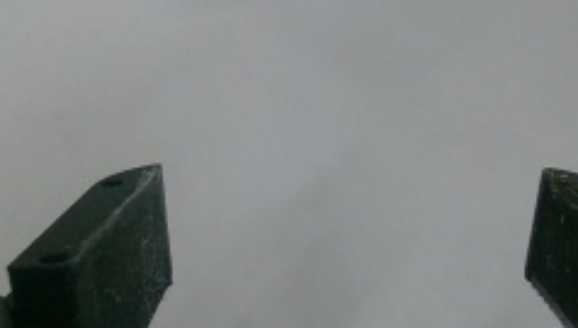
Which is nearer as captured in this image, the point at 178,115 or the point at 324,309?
the point at 324,309

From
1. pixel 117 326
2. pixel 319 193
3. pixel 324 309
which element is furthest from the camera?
pixel 319 193

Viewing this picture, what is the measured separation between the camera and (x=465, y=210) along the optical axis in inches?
7.13

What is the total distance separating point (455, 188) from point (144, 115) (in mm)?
114

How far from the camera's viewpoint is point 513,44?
0.223 meters

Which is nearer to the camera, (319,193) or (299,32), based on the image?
(319,193)

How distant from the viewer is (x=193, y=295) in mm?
159

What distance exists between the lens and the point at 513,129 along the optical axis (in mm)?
201

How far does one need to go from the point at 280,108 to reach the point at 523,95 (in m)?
0.098

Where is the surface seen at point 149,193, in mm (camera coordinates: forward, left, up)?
(98, 26, -6)

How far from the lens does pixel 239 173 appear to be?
18.2cm

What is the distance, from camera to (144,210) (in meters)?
0.096

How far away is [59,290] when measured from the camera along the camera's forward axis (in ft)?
0.236

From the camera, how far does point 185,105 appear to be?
0.196 metres

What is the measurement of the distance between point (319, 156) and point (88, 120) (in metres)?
0.082

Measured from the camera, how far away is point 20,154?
180 mm

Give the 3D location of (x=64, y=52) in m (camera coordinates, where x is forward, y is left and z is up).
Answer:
(0.205, 0.084, 0.041)

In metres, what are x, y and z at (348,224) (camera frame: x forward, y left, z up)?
(0.175, -0.020, -0.021)

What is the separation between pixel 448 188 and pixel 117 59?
0.131 meters

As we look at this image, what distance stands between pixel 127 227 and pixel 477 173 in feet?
0.457

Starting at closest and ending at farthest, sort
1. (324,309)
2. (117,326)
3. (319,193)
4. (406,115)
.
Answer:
(117,326)
(324,309)
(319,193)
(406,115)

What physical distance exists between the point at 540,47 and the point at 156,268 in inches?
7.65
